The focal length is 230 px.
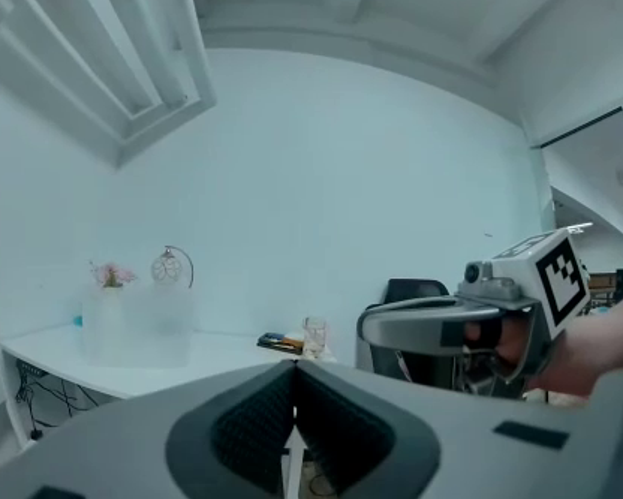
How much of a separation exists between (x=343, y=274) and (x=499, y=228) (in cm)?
120.9

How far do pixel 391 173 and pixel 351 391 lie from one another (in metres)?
1.320

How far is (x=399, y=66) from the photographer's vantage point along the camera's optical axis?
1.357 meters

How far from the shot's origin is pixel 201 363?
67.0cm

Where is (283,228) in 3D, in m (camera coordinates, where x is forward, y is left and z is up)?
(1.089, 0.134, 0.103)

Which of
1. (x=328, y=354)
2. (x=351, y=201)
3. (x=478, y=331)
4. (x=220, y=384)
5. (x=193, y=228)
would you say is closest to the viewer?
(x=220, y=384)

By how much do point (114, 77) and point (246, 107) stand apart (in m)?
0.748

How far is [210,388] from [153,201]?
1.237 m

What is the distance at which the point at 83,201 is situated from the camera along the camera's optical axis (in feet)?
2.444

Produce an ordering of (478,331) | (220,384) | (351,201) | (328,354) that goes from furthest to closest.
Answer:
(351,201) > (328,354) > (478,331) > (220,384)

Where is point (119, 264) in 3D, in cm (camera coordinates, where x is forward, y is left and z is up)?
(93.0, 98.8, -7.9)

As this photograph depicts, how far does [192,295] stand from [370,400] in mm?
1081

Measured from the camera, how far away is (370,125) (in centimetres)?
122.9

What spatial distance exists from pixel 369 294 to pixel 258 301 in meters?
0.558

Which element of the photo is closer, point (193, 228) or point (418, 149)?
point (193, 228)

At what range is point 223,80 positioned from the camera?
1107mm

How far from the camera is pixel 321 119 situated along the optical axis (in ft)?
3.866

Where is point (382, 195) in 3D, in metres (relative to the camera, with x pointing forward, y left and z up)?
(1.199, -0.390, 0.293)

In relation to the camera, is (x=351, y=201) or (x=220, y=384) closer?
(x=220, y=384)

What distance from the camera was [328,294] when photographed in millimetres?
1102

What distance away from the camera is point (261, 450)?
70 millimetres

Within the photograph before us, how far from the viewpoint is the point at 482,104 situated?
1469 millimetres

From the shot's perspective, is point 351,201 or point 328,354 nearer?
point 328,354
